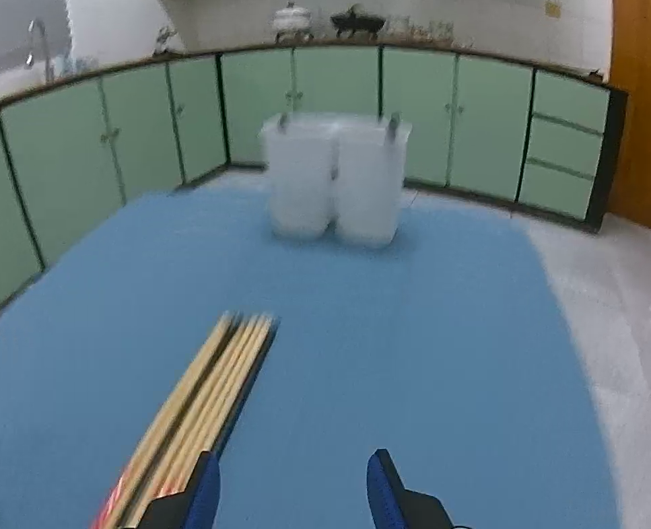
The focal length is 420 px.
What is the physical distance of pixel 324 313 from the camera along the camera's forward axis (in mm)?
344

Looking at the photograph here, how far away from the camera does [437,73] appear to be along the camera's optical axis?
180.7 cm

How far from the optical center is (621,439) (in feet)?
2.532

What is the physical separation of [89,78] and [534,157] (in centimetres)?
201.8

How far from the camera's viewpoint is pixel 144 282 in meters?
0.394

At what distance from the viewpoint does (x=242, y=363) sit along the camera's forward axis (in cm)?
28.1

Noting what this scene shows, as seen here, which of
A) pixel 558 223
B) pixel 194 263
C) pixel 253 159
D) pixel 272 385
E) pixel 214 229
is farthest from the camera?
pixel 253 159

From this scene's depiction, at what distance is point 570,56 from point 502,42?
1.345 ft

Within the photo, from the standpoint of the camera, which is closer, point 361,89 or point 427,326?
point 427,326

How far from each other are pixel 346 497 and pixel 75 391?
0.215 metres

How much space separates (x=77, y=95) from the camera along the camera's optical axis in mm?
1380

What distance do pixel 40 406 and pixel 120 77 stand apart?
70.08 inches

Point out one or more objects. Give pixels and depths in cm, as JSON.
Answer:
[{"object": "pale green kitchen cabinets", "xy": [427, 104], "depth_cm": 190.8}, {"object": "white plastic two-compartment utensil holder", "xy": [333, 185], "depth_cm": 44.2}]

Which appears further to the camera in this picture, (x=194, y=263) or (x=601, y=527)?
(x=194, y=263)

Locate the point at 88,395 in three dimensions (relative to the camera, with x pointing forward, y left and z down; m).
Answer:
(0.258, 0.175, 0.090)

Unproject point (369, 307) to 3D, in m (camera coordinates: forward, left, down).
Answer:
(0.352, -0.038, 0.036)

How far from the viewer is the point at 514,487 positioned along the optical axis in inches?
7.82

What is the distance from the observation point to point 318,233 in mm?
475
